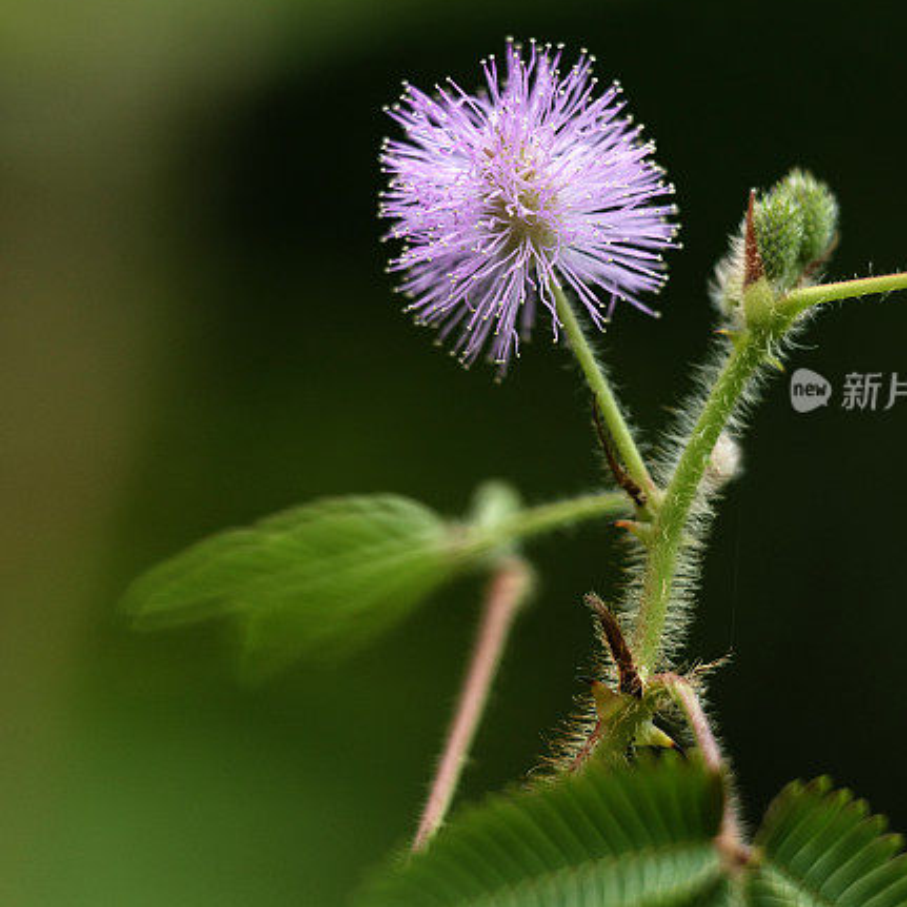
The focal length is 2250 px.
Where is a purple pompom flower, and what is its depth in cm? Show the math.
Location: (520, 203)
Edges: (402, 291), (630, 118)
Apparent size = sqrt((630 - 402)^2 + (291 - 118)^2) = 286 px
True size: about 2.1 cm
Distance from the camera = focal length * true size / apparent size = 2250 * 2.1 / 286 = 16.5 cm
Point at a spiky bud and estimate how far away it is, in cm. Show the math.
Location: (777, 243)
Edges: (720, 312), (825, 186)
Apparent size = sqrt((825 - 720)^2 + (312 - 186)^2) = 164 px
True size: about 1.1 cm
Distance from the camera = focal length * true size / apparent size = 2250 * 1.1 / 164 = 15.1 cm
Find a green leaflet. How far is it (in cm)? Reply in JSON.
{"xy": [539, 876], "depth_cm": 13.4}
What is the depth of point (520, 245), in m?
0.167
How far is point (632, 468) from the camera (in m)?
0.157
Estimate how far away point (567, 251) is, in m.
0.168
